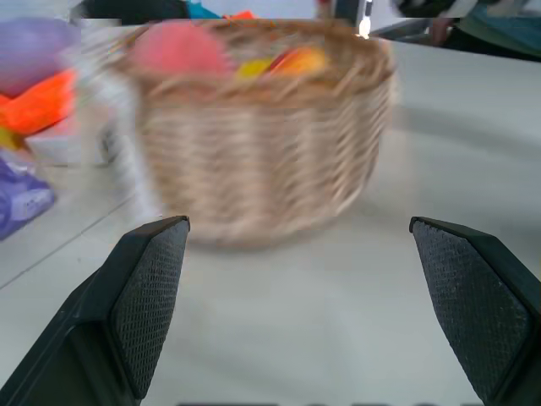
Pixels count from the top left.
Prompt: I need to know: is the surface at (170, 141) nearer the camera than the surface at (107, 139) is?
Response: Yes.

Prompt: Is the surface at (143, 371) nearer than 5 inches to the camera or not?
Response: Yes.

Prompt: If I'm looking through this camera, how far away is the surface at (76, 209) (inches)? Tell me briefly.
Response: The surface at (76, 209) sits about 12 inches away.

Prompt: Okay, the surface at (29, 155) versus the surface at (371, 41): which one's closer to the camera? Tell me briefly.
Response: The surface at (371, 41) is the nearer one.

